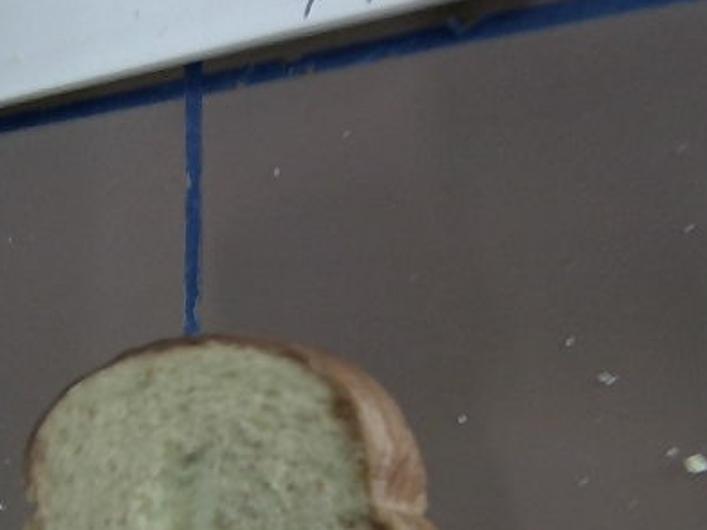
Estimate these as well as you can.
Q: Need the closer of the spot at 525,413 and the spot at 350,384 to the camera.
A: The spot at 350,384
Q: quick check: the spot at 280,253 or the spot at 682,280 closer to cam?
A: The spot at 682,280
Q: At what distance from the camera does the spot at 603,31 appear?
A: Around 11.8 inches
